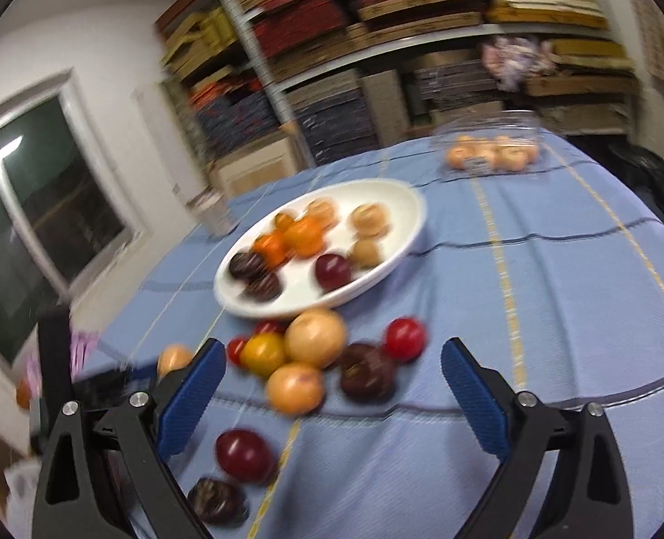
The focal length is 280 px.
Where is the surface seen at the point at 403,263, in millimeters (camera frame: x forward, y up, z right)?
(268, 6, 70)

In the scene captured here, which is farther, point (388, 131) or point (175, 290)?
point (388, 131)

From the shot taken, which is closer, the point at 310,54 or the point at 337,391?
the point at 337,391

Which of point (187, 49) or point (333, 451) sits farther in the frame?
point (187, 49)

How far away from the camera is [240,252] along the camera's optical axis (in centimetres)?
29.3

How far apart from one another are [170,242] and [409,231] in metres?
1.492

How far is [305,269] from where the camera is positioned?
12.35 inches

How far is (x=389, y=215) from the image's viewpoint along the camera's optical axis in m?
0.329

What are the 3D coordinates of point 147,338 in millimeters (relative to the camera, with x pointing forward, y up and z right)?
(342, -105, -277)

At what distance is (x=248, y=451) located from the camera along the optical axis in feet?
0.446

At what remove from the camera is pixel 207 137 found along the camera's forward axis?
153.4 cm

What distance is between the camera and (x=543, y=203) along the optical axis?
24.6cm

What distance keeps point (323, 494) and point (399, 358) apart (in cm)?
10.4

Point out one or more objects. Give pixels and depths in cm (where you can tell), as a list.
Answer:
- plum [244,456]: 13.3 cm
- dark wrinkled fruit [217,499]

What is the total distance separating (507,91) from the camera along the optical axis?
82.3cm

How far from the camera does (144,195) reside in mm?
1229

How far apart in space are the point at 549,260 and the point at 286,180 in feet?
2.050

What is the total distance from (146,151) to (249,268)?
1.496 m
